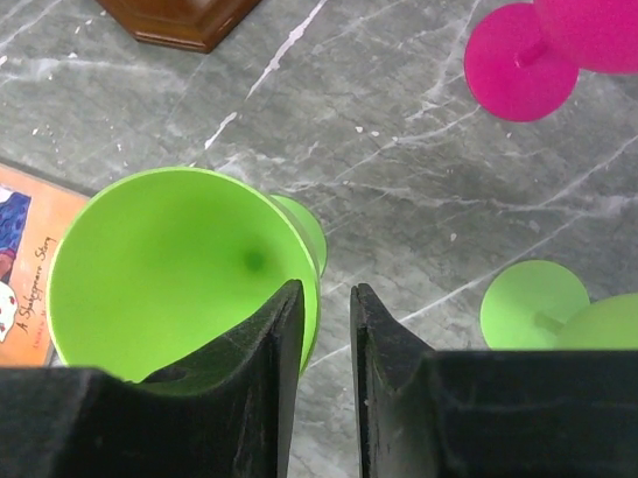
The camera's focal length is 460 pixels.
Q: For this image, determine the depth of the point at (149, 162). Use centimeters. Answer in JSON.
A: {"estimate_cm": 30.3}
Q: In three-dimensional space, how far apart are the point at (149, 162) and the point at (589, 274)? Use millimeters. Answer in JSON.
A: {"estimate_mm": 300}
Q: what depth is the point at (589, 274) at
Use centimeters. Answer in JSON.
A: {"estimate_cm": 29.5}
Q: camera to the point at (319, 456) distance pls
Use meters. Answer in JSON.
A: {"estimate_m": 0.314}
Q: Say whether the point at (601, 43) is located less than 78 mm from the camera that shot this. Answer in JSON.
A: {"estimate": false}
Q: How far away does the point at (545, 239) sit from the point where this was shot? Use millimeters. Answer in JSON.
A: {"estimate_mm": 295}
